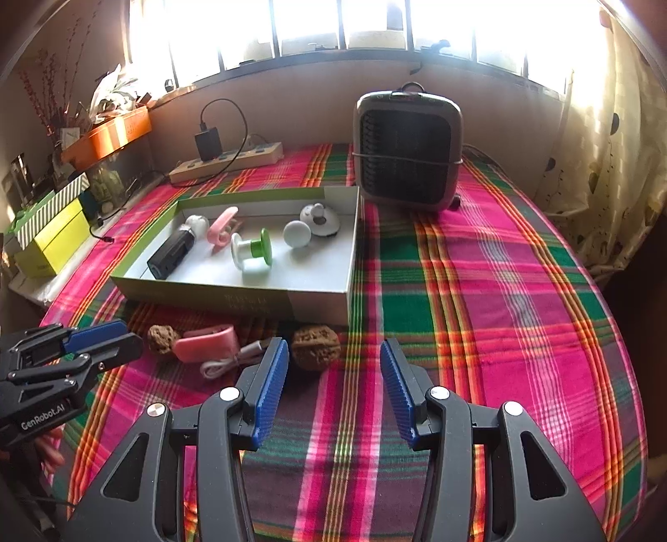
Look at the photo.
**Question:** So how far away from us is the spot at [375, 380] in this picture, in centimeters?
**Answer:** 14.7 centimeters from the camera.

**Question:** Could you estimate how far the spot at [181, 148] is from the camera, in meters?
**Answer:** That's 0.515 meters.

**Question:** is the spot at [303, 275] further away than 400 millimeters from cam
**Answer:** no

